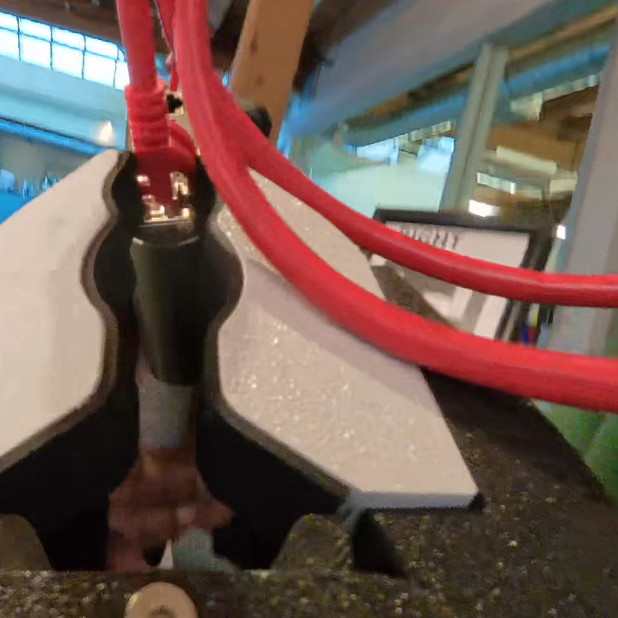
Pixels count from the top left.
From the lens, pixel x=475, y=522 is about three inches away.
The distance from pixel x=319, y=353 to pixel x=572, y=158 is one hundred seventy-three inches.
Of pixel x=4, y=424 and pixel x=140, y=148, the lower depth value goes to pixel x=4, y=424.
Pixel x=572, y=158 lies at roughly one hundred sixty-one inches from the camera.
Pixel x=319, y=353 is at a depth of three inches.
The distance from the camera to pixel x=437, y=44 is one hundred forty-seven inches.
